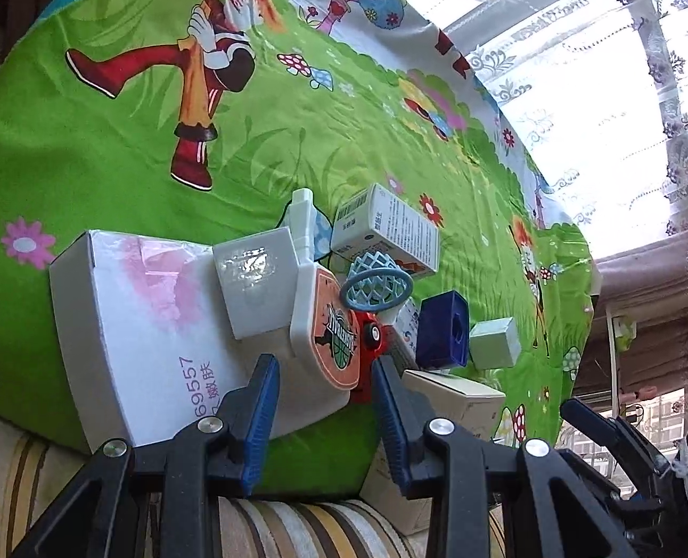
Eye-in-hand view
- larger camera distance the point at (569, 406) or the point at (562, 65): The point at (562, 65).
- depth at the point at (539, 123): 611 mm.
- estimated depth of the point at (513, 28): 454 mm.
